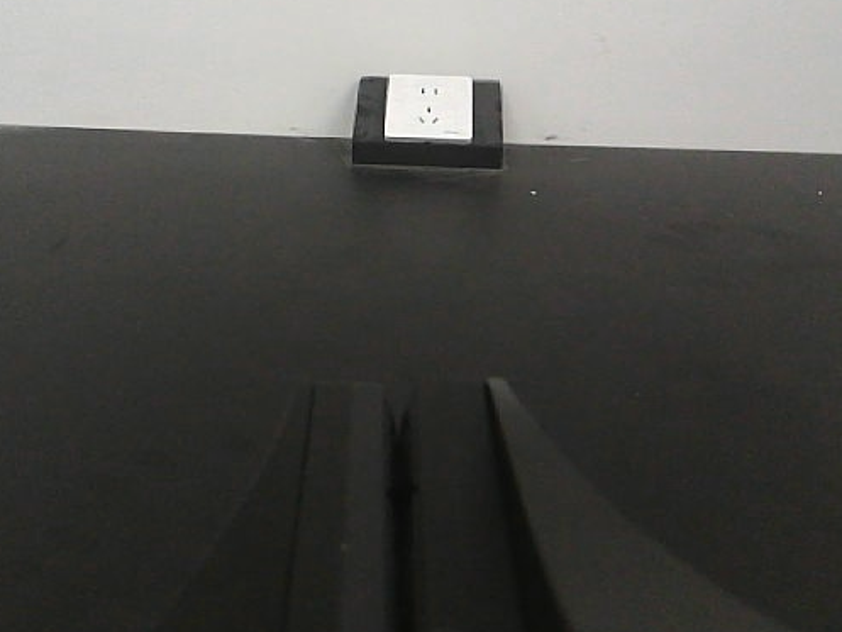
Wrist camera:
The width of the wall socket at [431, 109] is 3.1 inches.
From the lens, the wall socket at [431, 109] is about 31.0 inches away.
